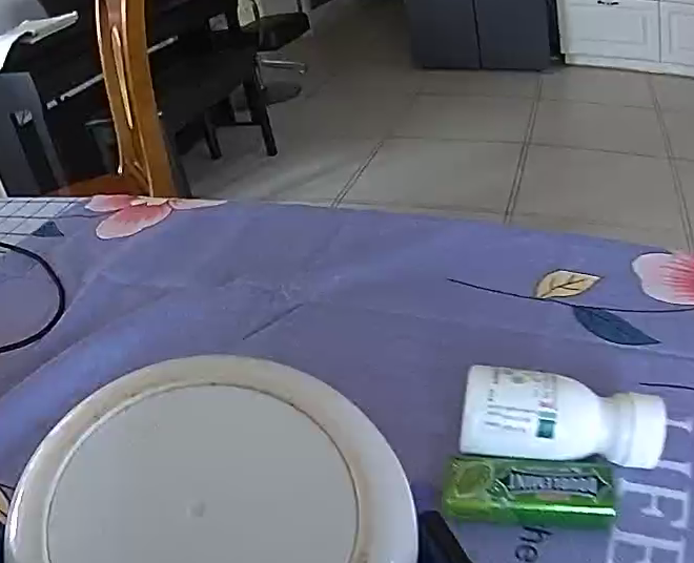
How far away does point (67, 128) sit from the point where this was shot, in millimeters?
Depth: 1998mm.

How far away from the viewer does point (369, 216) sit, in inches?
It's 20.8in away.

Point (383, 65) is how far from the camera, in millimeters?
Approximately 3679mm.

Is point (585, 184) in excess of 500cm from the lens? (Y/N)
N

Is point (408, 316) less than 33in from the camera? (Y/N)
Y

